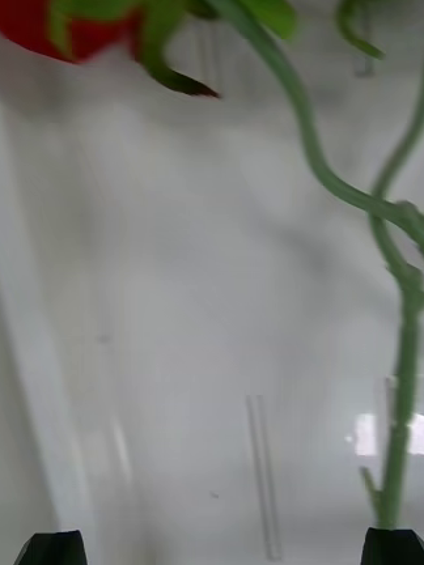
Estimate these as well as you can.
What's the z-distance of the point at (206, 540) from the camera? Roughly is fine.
Close to 21 centimetres.

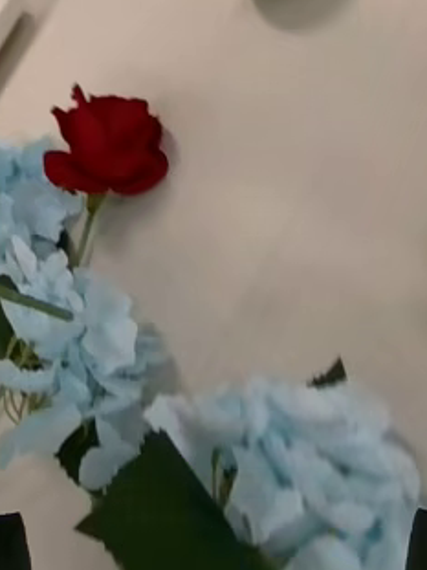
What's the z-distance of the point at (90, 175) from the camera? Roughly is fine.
Close to 50 centimetres.

